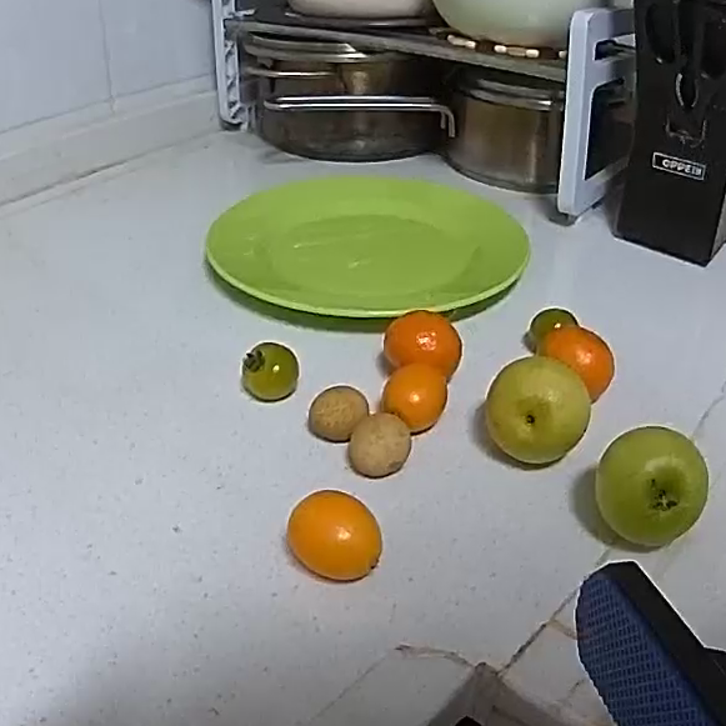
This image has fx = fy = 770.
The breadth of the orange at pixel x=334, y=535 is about 4 centimetres.
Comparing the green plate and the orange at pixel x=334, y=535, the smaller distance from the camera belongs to the orange.
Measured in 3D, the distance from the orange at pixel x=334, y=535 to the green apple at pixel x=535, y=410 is 11 centimetres.
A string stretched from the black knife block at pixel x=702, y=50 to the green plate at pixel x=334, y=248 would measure 30 centimetres.
